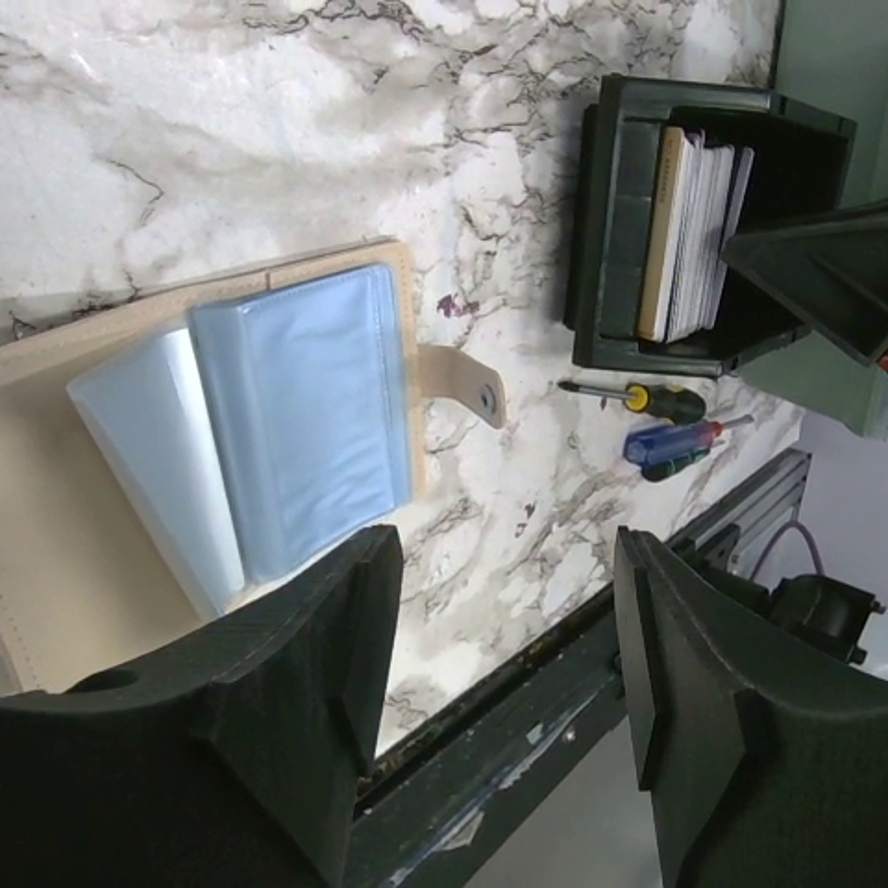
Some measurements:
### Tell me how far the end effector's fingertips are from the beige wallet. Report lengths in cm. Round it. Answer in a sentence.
I estimate 13 centimeters.

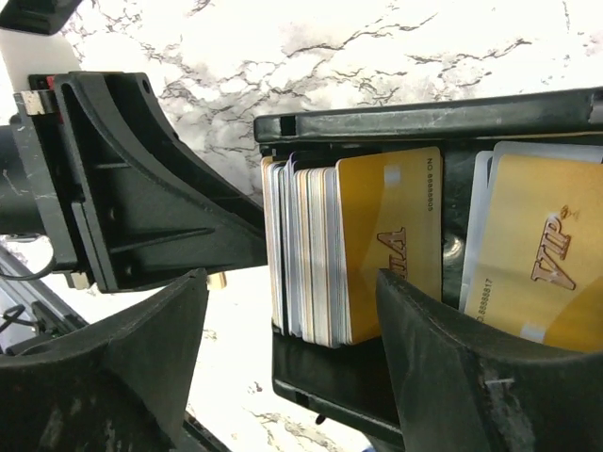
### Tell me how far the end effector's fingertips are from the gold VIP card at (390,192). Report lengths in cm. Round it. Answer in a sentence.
I estimate 5 centimeters.

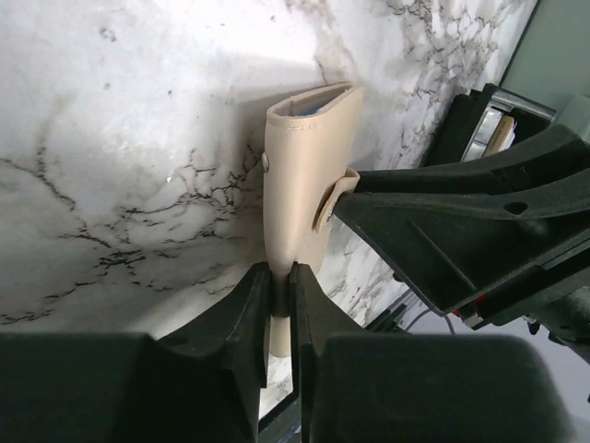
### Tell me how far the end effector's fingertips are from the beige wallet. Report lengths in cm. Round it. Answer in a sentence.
I estimate 6 centimeters.

